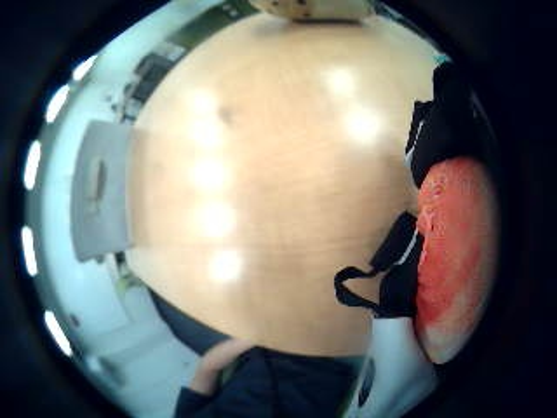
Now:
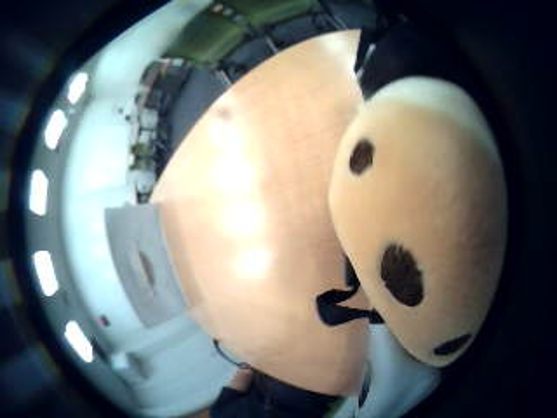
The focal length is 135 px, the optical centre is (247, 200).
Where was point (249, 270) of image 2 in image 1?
[210, 87]
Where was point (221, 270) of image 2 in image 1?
[181, 115]
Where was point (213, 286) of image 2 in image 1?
[165, 150]
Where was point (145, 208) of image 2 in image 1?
[121, 125]
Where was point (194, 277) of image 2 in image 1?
[147, 166]
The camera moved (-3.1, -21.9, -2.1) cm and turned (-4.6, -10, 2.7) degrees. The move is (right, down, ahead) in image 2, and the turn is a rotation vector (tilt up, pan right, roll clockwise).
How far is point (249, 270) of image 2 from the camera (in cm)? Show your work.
Match in image 1: (210, 87)
Lens distortion: too large to triangulate
Depth by eye: about 14.0 cm
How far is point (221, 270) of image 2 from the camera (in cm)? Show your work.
Match in image 1: (181, 115)
Lens distortion: too large to triangulate
Depth by eye: about 17.2 cm
